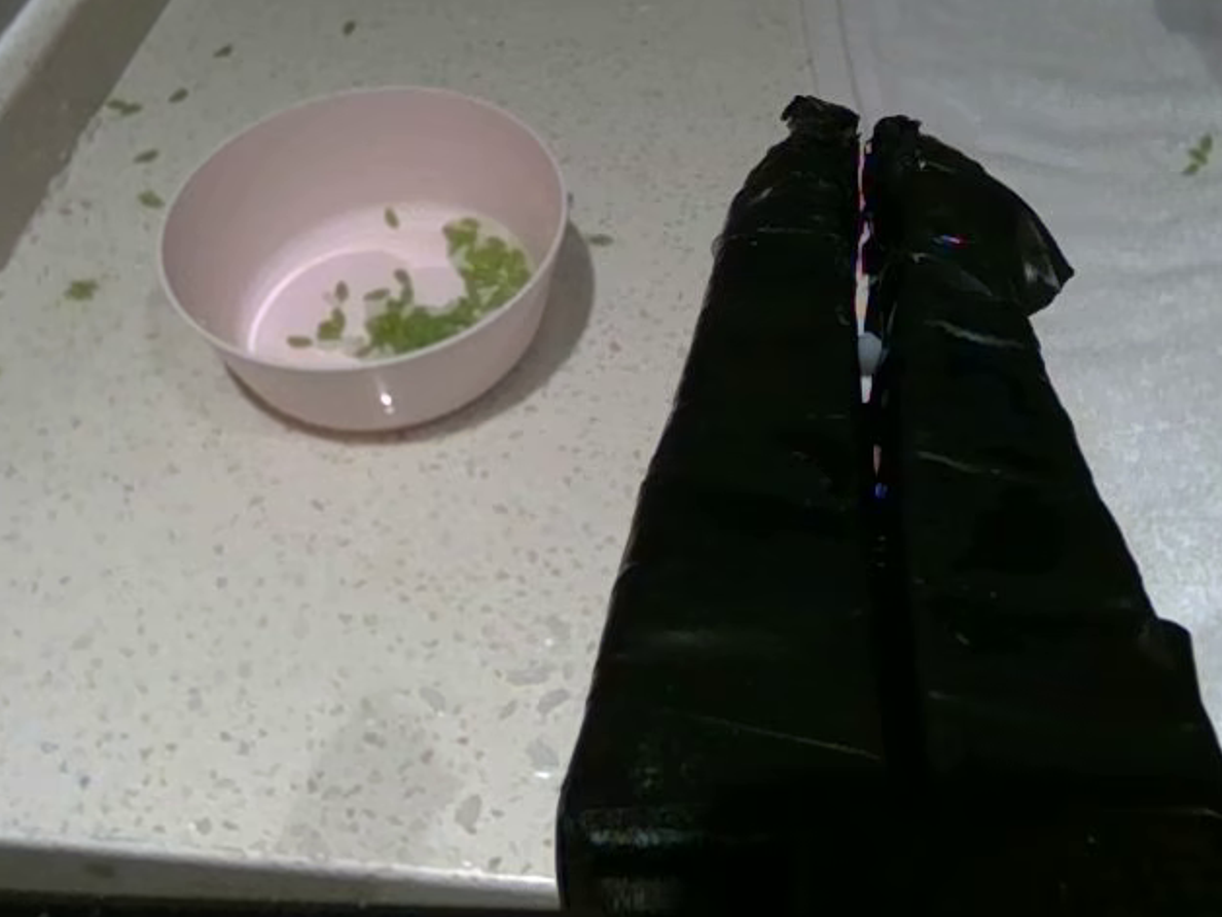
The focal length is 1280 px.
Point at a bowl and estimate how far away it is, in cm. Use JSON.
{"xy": [314, 217], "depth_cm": 42.2}
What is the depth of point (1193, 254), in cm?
42.9
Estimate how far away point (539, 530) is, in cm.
35.8
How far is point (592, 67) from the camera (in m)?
0.502
